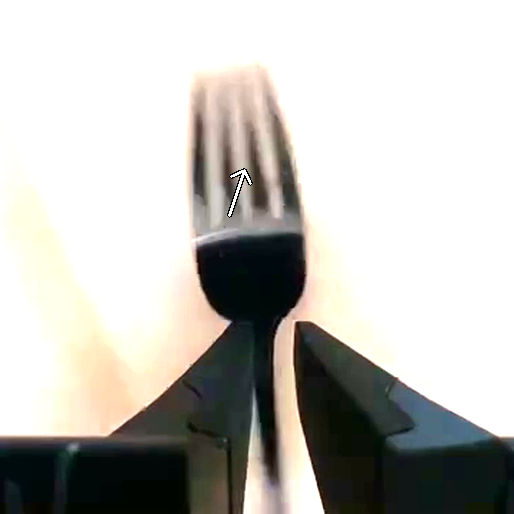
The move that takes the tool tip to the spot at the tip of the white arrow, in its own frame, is 0.8 cm left, 3.8 cm up and 0.4 cm forward.
